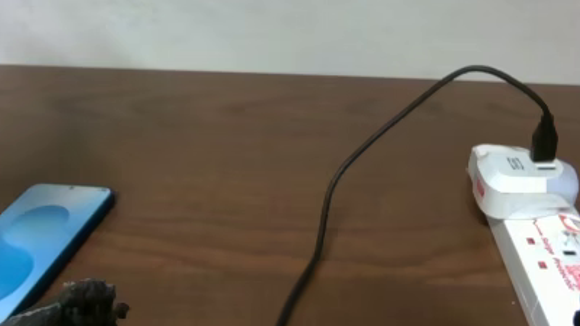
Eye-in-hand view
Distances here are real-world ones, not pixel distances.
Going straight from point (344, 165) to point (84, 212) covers 210 millimetres.
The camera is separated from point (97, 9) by 605 millimetres.
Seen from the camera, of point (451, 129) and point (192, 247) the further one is point (451, 129).
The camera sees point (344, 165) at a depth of 413 millimetres.
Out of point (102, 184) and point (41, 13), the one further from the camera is point (41, 13).
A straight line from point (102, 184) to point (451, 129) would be 345 millimetres long.
